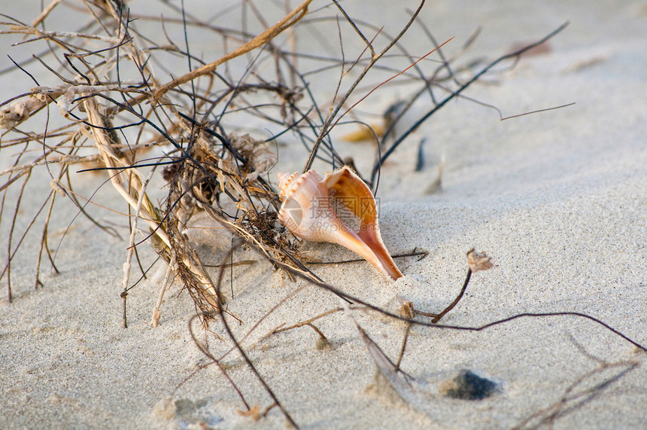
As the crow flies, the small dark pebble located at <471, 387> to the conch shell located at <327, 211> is 15.1 cm.
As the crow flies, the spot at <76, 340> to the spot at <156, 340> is 5.7 cm.
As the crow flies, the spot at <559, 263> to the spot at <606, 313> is 5.0 cm.
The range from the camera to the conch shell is 40.5 cm.
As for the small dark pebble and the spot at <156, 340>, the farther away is the spot at <156, 340>.
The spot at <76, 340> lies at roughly 40.2 cm from the camera.
